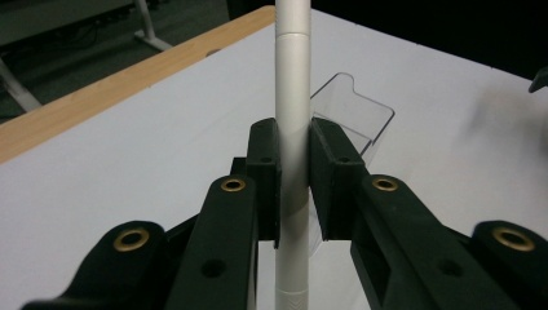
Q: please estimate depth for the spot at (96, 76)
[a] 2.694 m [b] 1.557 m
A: b
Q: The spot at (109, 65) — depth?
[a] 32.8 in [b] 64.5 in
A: b
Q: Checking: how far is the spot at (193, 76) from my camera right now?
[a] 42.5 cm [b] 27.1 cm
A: a
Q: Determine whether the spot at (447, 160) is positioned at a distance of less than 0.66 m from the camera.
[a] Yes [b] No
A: a
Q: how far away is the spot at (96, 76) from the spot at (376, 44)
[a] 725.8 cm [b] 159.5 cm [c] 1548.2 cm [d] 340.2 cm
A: b
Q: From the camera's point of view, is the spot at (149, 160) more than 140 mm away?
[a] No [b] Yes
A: b
